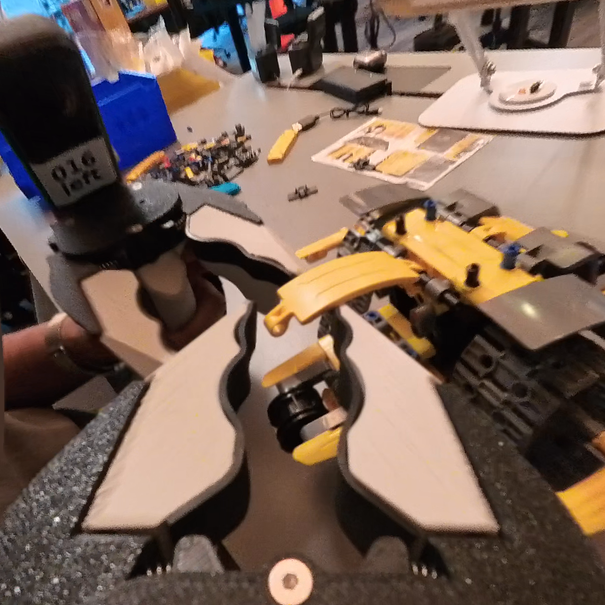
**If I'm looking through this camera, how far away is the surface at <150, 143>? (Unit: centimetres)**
Around 73.6 centimetres.

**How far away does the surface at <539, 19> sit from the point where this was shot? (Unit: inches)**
Roughly 103.3 inches from the viewpoint.

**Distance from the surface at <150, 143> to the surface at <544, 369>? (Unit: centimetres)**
Estimated: 77.5 centimetres.

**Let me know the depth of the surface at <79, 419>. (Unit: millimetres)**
About 287 millimetres.

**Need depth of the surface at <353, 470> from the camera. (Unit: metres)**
0.069 metres from the camera.

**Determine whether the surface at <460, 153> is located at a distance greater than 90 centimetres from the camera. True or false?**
False.

